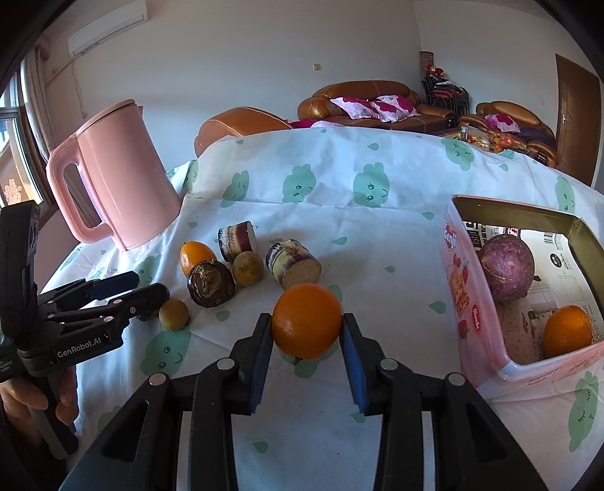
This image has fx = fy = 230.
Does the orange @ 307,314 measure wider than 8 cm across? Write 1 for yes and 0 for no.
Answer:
0
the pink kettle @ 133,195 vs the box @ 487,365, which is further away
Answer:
pink kettle
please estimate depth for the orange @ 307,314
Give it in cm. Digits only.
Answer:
10
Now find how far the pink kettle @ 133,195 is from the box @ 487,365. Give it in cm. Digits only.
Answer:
40
